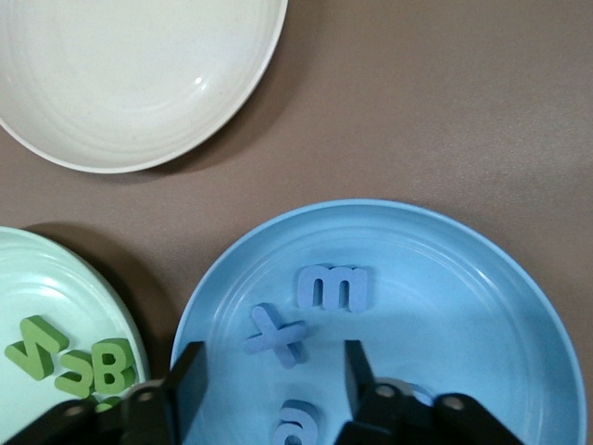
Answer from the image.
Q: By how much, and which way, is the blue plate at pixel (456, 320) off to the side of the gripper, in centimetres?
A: Probably 9.3 centimetres right.
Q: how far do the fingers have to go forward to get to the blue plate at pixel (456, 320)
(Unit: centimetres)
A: Approximately 2.2 centimetres.
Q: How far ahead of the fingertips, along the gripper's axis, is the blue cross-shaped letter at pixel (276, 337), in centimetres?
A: The blue cross-shaped letter at pixel (276, 337): 3.5 centimetres.
